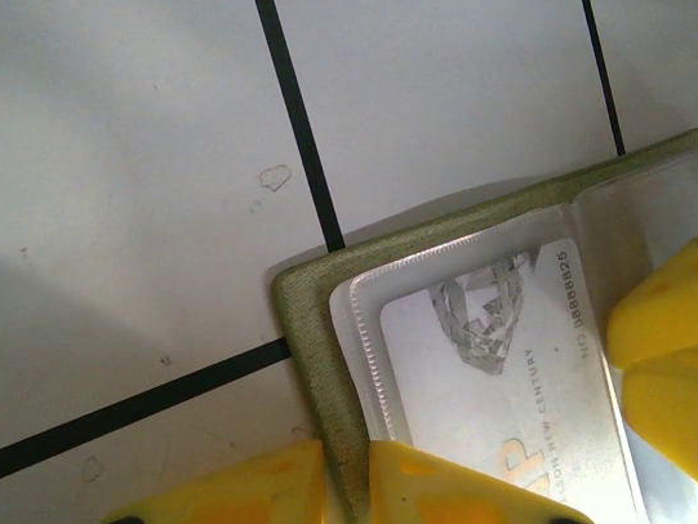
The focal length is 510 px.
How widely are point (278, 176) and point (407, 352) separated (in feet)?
0.132

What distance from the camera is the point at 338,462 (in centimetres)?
9.1

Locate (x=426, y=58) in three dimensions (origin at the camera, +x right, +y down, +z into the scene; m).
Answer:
(0.017, -0.045, 0.114)

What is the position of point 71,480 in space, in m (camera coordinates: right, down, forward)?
(-0.041, 0.032, 0.073)

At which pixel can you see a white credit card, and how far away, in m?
(493, 367), 0.104 m

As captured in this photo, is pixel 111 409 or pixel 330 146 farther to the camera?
pixel 330 146

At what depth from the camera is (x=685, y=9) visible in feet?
0.571

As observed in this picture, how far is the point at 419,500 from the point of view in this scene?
69 mm

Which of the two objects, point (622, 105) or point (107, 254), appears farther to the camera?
point (622, 105)

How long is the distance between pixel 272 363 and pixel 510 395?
0.165ft

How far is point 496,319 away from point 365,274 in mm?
31

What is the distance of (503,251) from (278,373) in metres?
0.054

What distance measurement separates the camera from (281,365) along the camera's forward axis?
0.091 m

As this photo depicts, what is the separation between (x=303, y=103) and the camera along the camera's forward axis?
0.321ft

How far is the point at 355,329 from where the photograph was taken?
0.092 metres

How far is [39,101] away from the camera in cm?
7.5

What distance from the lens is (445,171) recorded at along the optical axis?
0.375 feet
